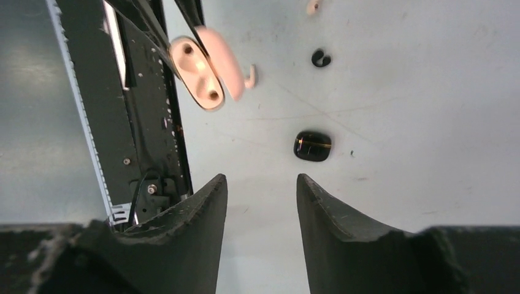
Robot, how far forward along the approach axis is the black earbud near (318, 54) from your fingertips (centimetres)? Tell me briefly.
=> 24.2 cm.
Is the robot's tool lined up with the black earbud near (318, 54), allowing 4 cm of error?
=> No
